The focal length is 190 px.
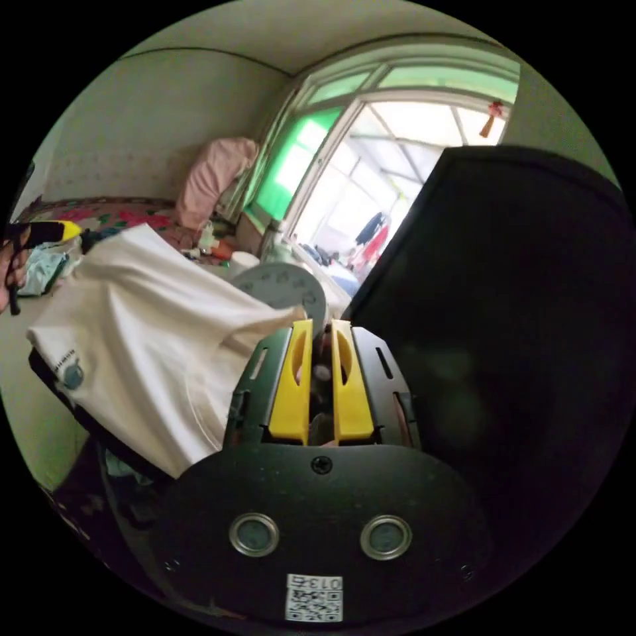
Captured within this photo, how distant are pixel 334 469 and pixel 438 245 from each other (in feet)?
1.11

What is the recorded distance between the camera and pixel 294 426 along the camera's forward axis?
0.06 m

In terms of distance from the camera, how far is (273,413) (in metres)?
0.07

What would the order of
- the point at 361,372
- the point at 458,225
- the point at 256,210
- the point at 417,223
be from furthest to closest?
the point at 256,210, the point at 417,223, the point at 458,225, the point at 361,372

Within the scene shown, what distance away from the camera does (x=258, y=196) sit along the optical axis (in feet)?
4.92

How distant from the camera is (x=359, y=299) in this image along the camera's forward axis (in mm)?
379

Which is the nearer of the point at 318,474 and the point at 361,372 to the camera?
the point at 318,474

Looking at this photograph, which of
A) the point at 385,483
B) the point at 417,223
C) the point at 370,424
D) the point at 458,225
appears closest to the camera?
the point at 385,483

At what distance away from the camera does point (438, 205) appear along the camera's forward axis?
0.25m

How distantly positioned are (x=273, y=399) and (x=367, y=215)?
288.3cm

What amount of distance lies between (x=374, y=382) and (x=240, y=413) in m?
0.06

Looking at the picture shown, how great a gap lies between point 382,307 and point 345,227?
8.588 feet

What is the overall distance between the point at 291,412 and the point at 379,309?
12.36 inches

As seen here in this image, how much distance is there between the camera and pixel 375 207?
2316mm

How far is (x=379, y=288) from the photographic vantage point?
345mm

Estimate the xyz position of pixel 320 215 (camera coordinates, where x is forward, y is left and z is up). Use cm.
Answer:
(235.8, -0.1, 153.5)

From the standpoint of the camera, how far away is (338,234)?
2.59 meters

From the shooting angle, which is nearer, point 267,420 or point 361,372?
point 267,420

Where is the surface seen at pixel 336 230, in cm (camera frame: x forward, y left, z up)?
(254.6, -23.6, 140.1)

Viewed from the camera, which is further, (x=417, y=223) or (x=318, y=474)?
(x=417, y=223)

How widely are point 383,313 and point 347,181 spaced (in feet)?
8.66

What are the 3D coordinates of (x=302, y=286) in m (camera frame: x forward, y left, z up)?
(0.545, 0.053, 0.115)

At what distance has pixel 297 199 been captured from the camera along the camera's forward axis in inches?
49.03
